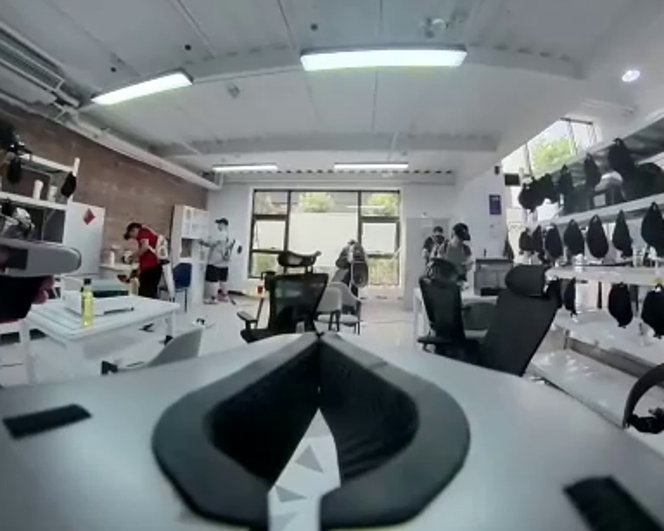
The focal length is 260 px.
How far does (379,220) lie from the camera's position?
15.017 feet

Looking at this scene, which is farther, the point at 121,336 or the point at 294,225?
the point at 294,225

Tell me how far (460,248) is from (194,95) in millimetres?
3507

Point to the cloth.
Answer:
(301, 500)

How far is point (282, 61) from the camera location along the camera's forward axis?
166.5 cm

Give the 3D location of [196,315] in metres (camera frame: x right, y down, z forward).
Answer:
(-2.050, 0.827, 3.767)

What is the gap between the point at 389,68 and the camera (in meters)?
1.90

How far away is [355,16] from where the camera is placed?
1320 mm

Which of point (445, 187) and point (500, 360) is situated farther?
point (445, 187)

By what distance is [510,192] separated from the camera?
177.99 inches

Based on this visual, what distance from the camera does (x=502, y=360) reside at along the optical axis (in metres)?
1.22

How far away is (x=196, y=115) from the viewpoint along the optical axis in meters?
2.75

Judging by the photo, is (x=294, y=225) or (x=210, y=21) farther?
(x=294, y=225)

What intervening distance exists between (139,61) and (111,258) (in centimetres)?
284.2

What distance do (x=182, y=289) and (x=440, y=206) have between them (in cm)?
467.0

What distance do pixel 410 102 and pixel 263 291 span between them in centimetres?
258.8

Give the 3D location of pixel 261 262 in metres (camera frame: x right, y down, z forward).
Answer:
(-1.283, -0.041, 4.718)

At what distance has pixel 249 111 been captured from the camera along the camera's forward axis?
2.73m
